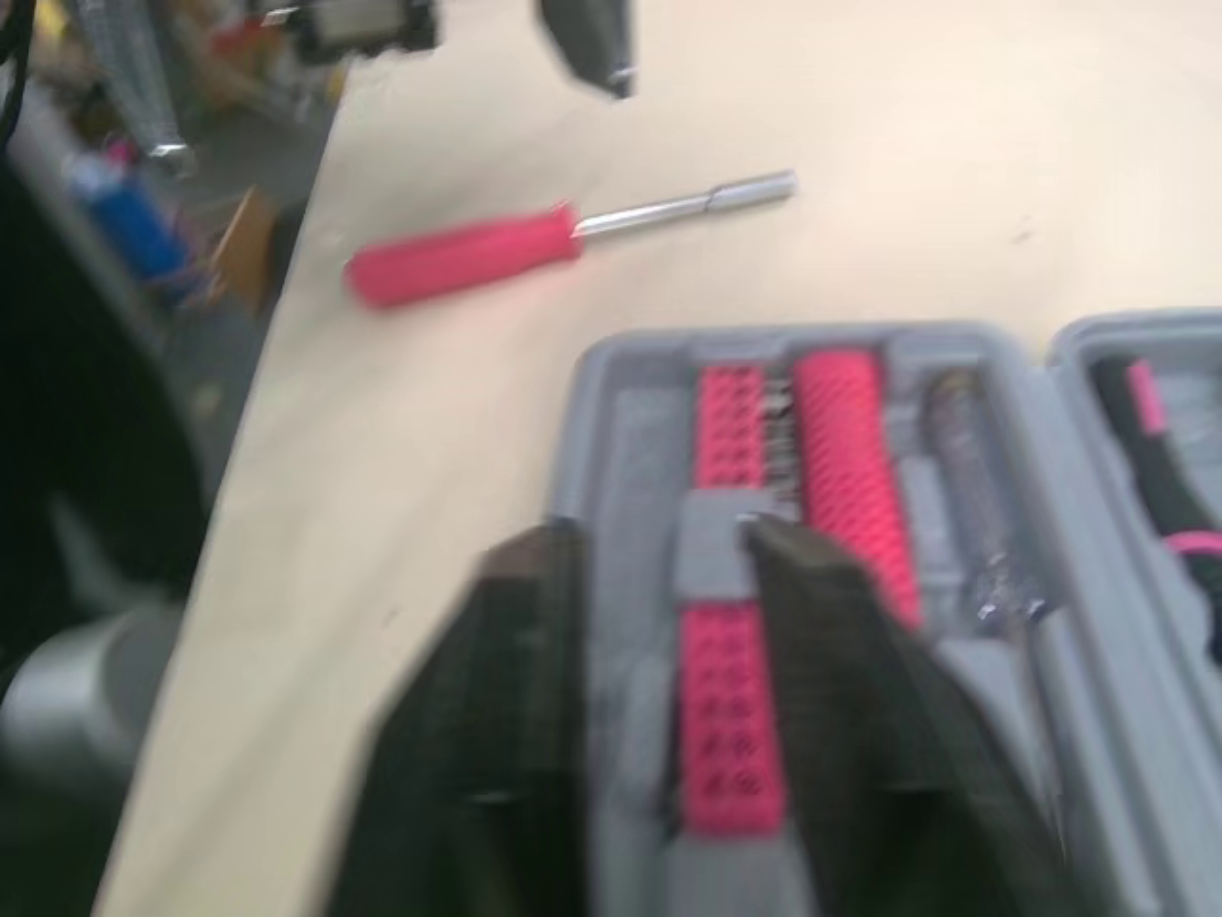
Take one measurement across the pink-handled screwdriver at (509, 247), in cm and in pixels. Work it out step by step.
Real size ≈ 16.3 cm
Edge pixels: (351, 283), (794, 185)
Size in the image = √((794 − 351)² + (283 − 185)²) = 454 px
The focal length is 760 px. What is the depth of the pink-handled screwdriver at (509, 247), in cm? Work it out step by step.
Depth = focal length × real size / size in the image = 760 × 16.3 / 454 = 27.3 cm
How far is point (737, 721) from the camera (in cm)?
13.8
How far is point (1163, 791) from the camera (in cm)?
11.8
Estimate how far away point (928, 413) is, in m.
0.185
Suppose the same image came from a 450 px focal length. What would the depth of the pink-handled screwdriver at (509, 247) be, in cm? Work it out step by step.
Depth = focal length × real size / size in the image = 450 × 16.3 / 454 = 16.2 cm
